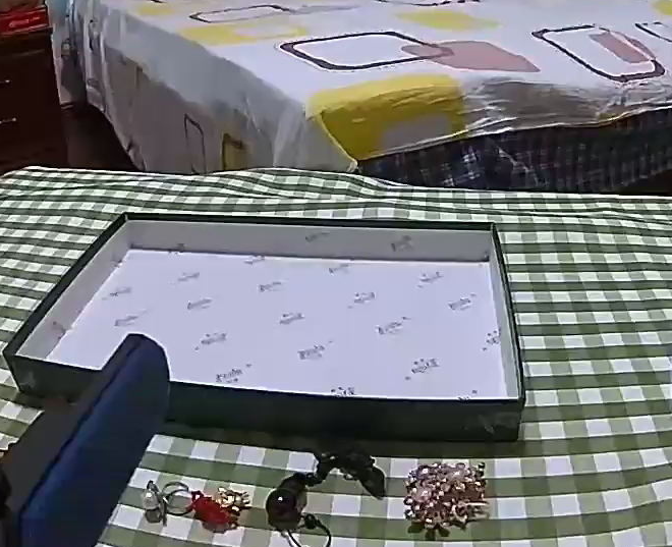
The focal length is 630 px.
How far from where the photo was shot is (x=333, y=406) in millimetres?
340

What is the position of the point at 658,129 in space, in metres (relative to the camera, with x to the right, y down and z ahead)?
(0.602, -0.256, 1.035)

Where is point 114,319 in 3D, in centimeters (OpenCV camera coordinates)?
(-17.1, 4.0, 46.2)

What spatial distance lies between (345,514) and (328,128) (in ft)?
1.602

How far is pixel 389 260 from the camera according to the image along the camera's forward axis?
518 mm

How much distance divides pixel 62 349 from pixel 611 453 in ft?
1.220

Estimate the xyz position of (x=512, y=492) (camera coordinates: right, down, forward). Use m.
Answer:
(0.090, 0.120, 0.312)

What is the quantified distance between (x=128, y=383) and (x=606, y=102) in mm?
1000

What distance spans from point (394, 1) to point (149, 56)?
59.4cm

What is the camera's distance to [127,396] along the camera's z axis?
0.328 feet

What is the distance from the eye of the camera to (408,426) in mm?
343

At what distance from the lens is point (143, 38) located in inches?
51.58

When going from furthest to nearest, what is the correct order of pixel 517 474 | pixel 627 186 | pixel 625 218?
1. pixel 627 186
2. pixel 625 218
3. pixel 517 474

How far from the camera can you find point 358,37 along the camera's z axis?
993 millimetres

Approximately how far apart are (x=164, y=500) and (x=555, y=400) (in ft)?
0.782

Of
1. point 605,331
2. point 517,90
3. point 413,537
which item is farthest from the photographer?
point 517,90

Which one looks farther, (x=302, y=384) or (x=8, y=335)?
(x=8, y=335)

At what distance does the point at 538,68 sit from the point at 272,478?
2.586 feet

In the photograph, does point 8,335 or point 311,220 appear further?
point 311,220

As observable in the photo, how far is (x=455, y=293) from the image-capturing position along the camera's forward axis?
1.547ft

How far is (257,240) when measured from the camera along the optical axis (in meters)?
0.532

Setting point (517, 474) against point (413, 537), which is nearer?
point (413, 537)

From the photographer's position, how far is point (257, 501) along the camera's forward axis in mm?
320
